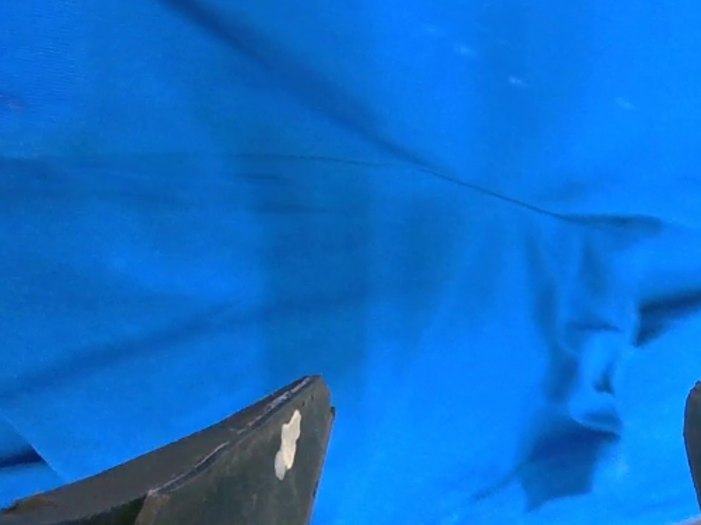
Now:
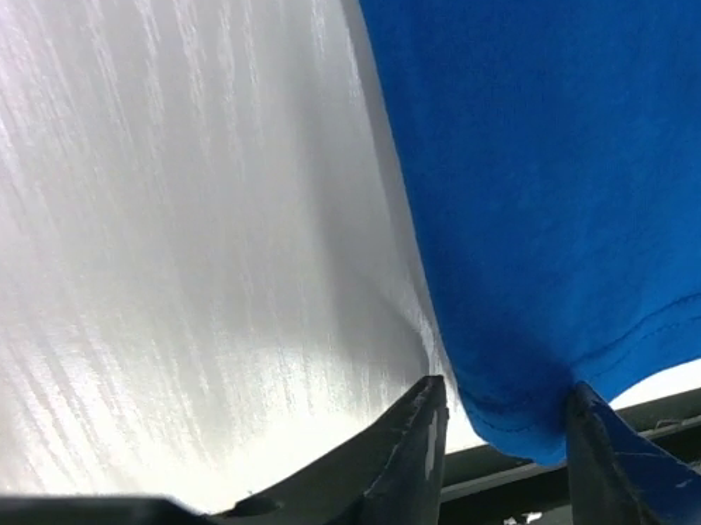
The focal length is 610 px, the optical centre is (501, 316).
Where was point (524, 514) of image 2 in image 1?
out of view
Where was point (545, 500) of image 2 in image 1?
out of view
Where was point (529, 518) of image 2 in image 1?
out of view
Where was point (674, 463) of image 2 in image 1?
on the gripper
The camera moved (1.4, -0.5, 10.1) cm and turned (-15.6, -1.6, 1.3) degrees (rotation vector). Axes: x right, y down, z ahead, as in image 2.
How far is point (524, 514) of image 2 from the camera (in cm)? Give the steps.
Match in image 1: out of view, so can't triangulate
Depth by eye ~ 20.5 cm
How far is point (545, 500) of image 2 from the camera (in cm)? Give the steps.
Match in image 1: out of view, so can't triangulate
Depth by eye ~ 20.7 cm
